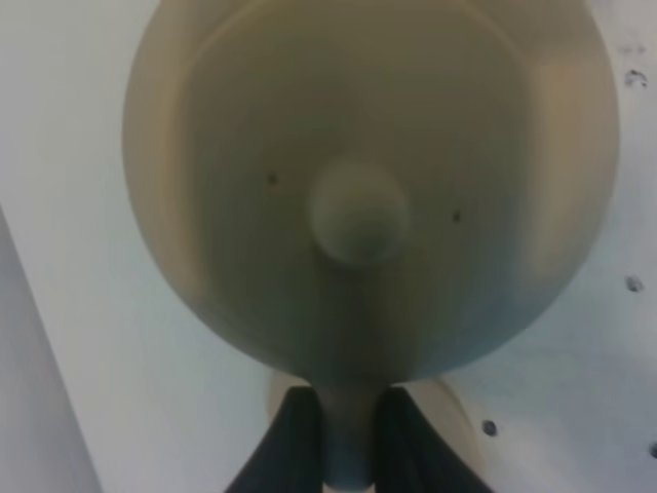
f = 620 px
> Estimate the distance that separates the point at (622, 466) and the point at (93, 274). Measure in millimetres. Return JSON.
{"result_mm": 327}
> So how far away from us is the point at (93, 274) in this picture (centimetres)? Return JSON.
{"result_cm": 41.9}
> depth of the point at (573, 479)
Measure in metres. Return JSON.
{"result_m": 0.287}
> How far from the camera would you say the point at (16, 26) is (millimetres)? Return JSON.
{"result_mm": 361}
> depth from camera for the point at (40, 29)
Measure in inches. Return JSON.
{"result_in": 13.9}
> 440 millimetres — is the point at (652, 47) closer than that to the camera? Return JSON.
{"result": true}
